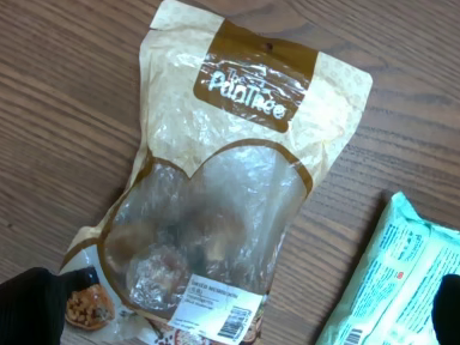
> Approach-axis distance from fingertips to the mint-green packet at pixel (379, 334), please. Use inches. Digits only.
4.4
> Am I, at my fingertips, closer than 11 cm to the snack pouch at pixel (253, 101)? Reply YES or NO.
NO
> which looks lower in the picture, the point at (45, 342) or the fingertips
the point at (45, 342)
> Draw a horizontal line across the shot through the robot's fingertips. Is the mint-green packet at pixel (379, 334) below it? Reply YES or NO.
YES
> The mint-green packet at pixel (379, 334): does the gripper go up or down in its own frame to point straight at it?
down
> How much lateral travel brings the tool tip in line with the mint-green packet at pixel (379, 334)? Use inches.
3.6 to the right
